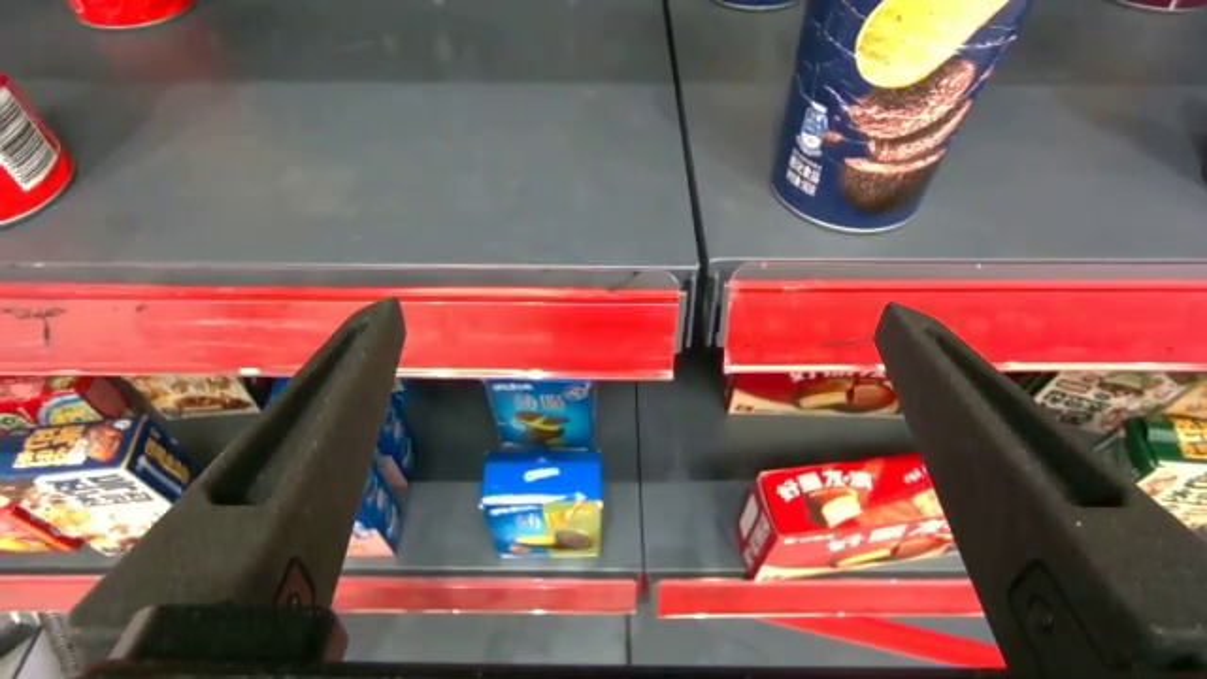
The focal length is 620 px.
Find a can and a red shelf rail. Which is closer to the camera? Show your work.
Can: pixel (898, 57), depth ≈ 21.1 cm
Red shelf rail: pixel (579, 332), depth ≈ 26.7 cm
Compare the depths: 21.1 < 26.7
Closer to the camera: can
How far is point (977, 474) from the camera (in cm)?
9.3
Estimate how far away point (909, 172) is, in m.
0.25
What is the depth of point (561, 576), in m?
0.59
